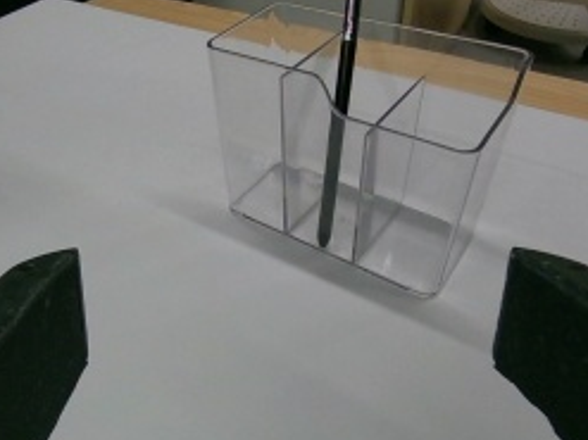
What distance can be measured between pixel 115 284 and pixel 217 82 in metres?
0.115

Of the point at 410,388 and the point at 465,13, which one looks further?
the point at 465,13

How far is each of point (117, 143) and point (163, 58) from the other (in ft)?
0.440

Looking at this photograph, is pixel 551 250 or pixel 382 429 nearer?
pixel 382 429

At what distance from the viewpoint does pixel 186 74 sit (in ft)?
1.427

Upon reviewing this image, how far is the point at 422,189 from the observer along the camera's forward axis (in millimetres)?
217

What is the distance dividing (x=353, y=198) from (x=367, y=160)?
24mm

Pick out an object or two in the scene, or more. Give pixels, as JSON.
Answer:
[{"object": "clear three-compartment holder", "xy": [372, 136]}]

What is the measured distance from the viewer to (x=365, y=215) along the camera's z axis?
0.244 metres

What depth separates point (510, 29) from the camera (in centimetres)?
174.5

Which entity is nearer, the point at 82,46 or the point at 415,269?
the point at 415,269

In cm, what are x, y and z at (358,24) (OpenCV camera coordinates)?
(2.9, -9.1, 25.0)

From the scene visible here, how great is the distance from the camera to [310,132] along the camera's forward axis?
0.761 ft

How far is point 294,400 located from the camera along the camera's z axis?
215 millimetres

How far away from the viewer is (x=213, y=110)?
391mm

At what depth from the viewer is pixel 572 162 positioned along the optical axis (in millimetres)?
334

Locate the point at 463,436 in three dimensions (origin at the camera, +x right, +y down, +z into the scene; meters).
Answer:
(0.065, 0.084, 0.204)

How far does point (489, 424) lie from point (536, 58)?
1.759 meters
